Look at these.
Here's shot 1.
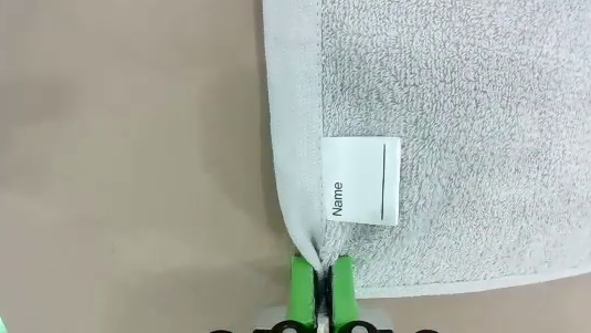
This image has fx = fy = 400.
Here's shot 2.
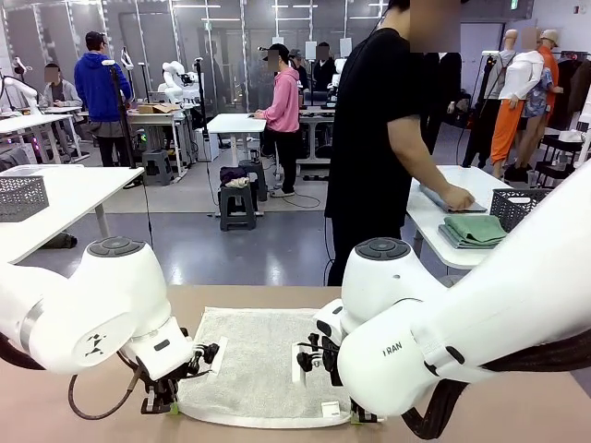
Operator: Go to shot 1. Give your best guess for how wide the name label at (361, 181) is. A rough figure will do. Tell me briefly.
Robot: Somewhere near 0.03 meters.
